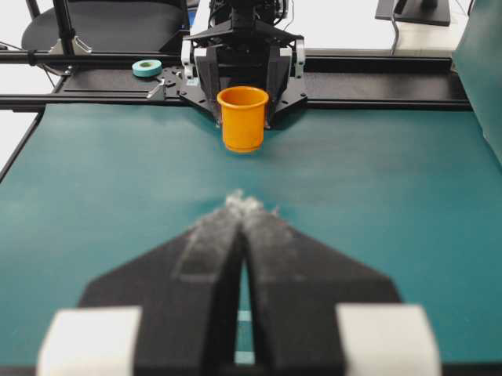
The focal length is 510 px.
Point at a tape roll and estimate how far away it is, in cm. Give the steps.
Pixel: (146, 67)
Edge pixels: (132, 70), (161, 67)
Apparent size = sqrt((161 - 132)**2 + (70 - 67)**2) = 29 px
Actual size ~ 5.0 cm
Depth = focal length * actual size / apparent size = 510 * 5.0 / 29 = 87.9 cm
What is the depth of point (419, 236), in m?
0.55
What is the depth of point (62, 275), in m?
0.48
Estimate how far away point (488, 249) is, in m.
0.53
